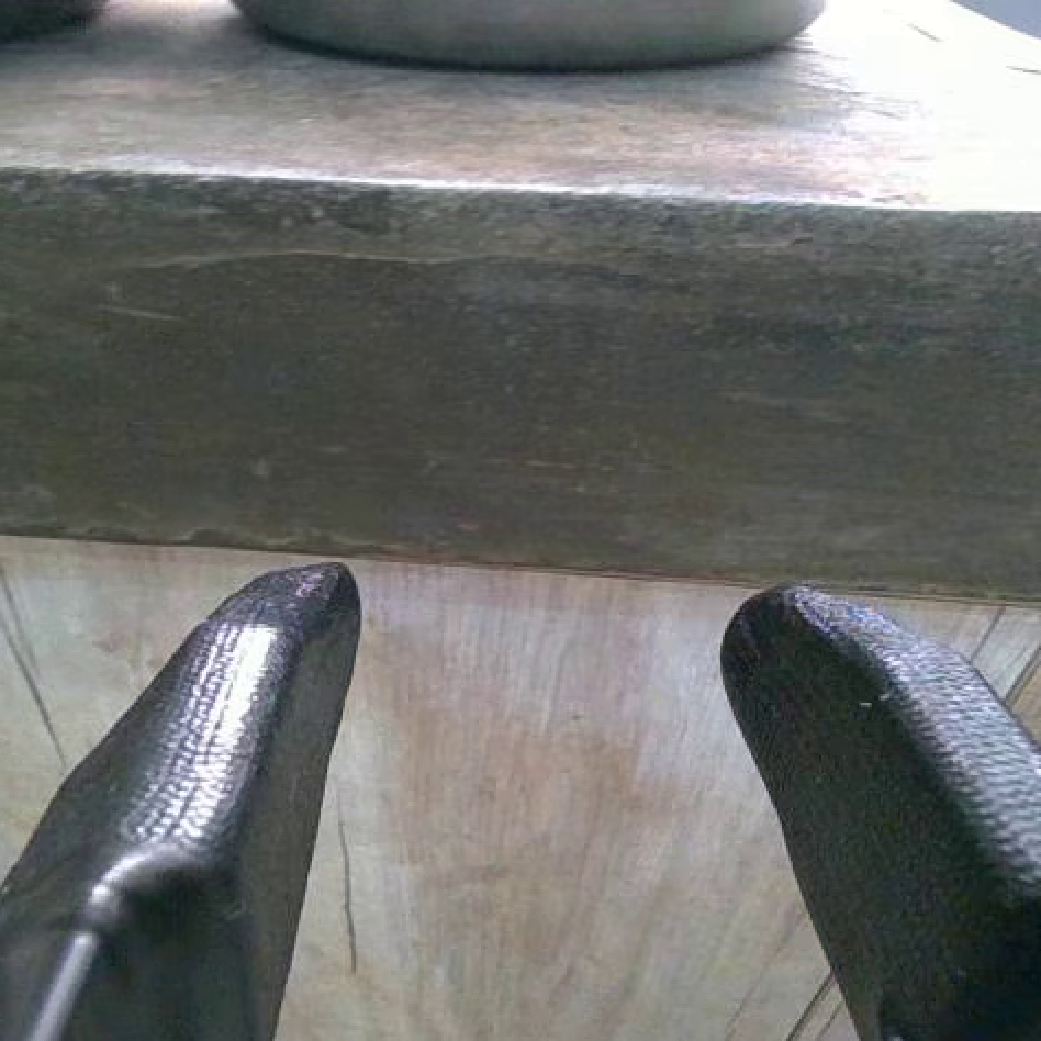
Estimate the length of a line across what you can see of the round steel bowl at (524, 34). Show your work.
Real size ≈ 12.3 cm
Endpoints: (282, 34), (796, 34)
Size in pixels = 796 - 282 = 514 px
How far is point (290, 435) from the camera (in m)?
0.165
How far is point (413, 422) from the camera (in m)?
0.161
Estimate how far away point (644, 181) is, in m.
0.138
